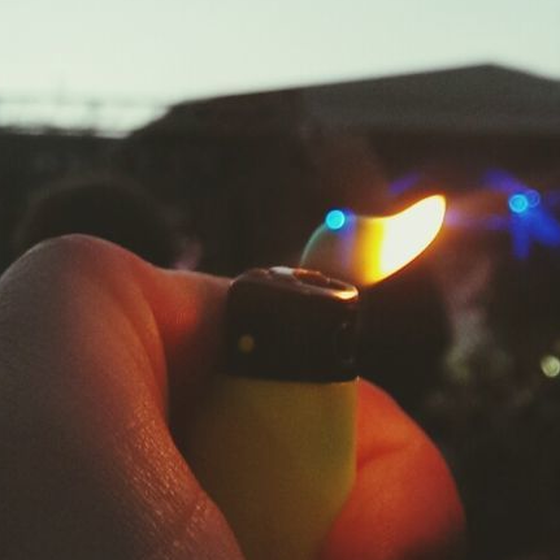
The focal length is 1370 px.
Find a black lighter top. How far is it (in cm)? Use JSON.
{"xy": [291, 325], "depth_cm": 20.5}
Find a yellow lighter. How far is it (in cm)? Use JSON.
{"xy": [298, 404], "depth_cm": 20.8}
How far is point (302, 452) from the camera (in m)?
0.21
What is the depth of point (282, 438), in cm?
20.7
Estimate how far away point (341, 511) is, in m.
0.21
